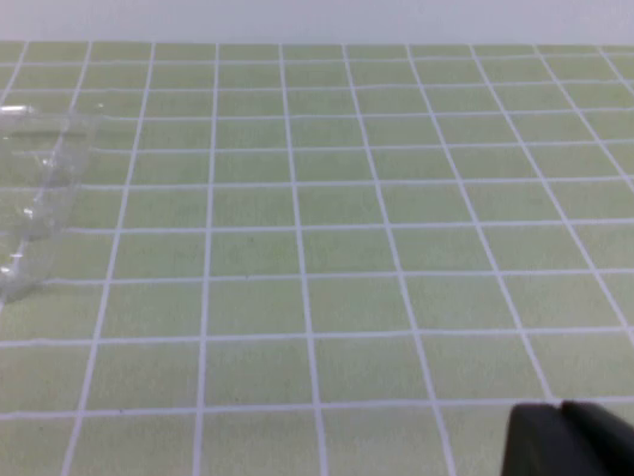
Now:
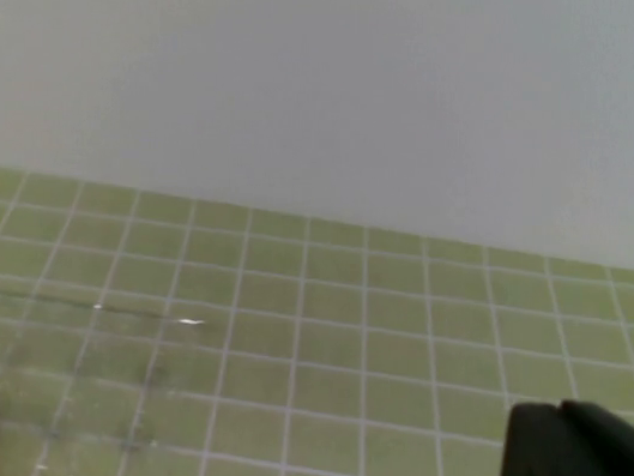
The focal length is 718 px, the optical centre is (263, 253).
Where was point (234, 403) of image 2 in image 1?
[148, 189]
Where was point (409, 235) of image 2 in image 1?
[325, 46]
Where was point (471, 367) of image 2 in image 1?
[407, 133]
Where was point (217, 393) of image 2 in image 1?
[127, 183]
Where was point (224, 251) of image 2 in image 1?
[126, 77]
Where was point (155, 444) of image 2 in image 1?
[58, 230]
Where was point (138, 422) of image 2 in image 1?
[37, 215]
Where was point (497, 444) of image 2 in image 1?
[446, 185]
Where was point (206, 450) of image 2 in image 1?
[118, 227]
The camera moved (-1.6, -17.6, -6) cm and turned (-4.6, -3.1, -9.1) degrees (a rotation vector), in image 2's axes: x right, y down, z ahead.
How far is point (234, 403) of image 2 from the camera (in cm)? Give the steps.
In image 1: (148, 189)
Lens distortion: small
Corrected for the turn = (148, 189) rotated by (4.6, 3.1, 9.1) degrees = (202, 117)
Parallax in y = 117 − 403 = -286 px
Pixels from centre = 117 − 253 = -136 px
Depth = (focal length × move down − pixels from centre × move ahead) ÷ parallax = (718 × (-17.6) − (-136) × (-6)) ÷ (-286) = (-12636.8 − 816) ÷ (-286) = -13452.8 ÷ (-286) = 47.0 cm
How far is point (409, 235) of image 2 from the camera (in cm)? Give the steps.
In image 1: (325, 46)
Lens distortion: small
Corrected for the turn = (325, 46) rotated by (4.6, 3.1, 9.1) degrees = (404, -4)
Parallax in y = -4 − 235 = -239 px
Pixels from centre = -4 − 253 = -257 px
Depth = (focal length × move down − pixels from centre × move ahead) ÷ parallax = (718 × (-17.6) − (-257) × (-6)) ÷ (-239) = (-12636.8 − 1542) ÷ (-239) = -14178.8 ÷ (-239) = 59.3 cm
